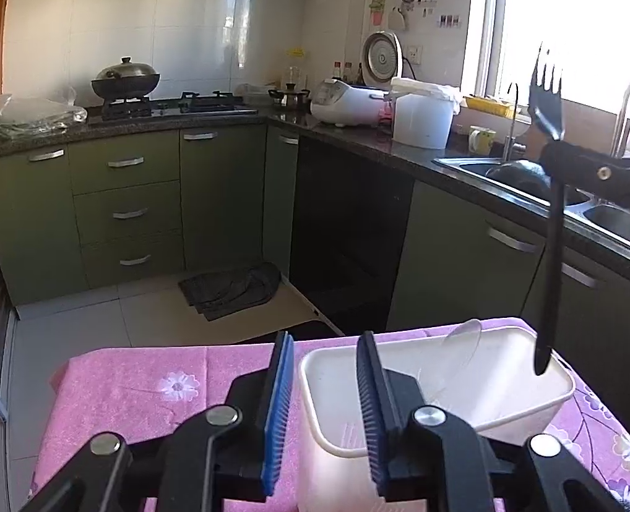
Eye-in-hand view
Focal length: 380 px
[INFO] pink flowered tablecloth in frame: Yes
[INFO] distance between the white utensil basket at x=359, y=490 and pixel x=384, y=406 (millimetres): 103
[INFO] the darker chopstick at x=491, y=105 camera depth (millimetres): Darker chopstick not visible
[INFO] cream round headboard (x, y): Cream round headboard not found
